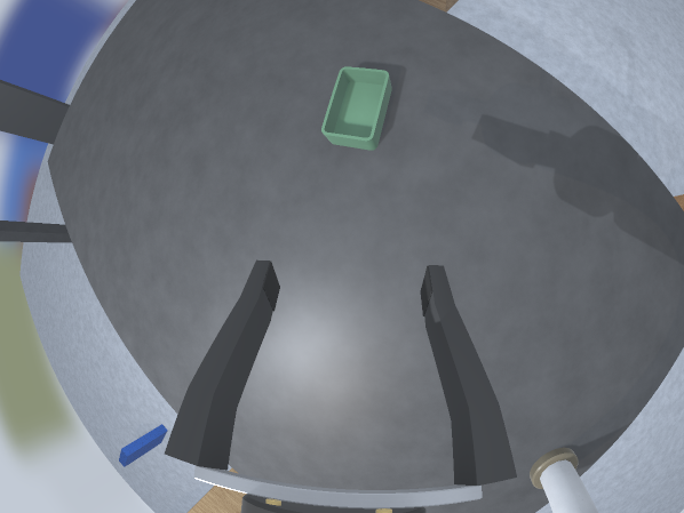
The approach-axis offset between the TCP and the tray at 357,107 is 0.32 m.
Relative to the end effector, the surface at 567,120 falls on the right.
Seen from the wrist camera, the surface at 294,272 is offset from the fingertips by 0.10 m to the left.
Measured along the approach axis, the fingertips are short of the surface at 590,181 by 0.21 m.
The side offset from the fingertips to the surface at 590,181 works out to 0.34 m to the right.
